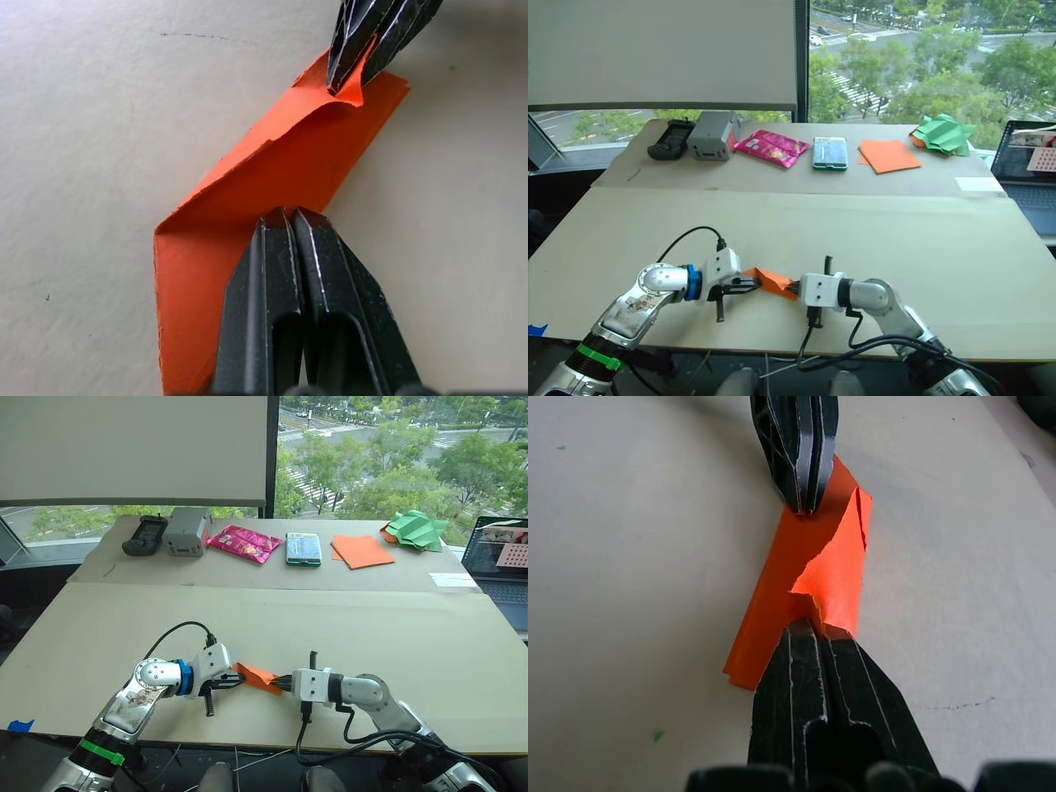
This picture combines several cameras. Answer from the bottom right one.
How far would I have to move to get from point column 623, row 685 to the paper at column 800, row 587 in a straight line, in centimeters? 5.5 centimeters.
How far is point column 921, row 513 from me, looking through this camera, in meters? 0.174 meters.
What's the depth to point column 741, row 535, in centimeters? 11.9 centimeters.
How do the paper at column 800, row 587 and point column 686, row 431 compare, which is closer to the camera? The paper at column 800, row 587.
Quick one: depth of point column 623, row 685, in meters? 0.080 meters.
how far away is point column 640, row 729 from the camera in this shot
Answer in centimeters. 7.6 centimeters.
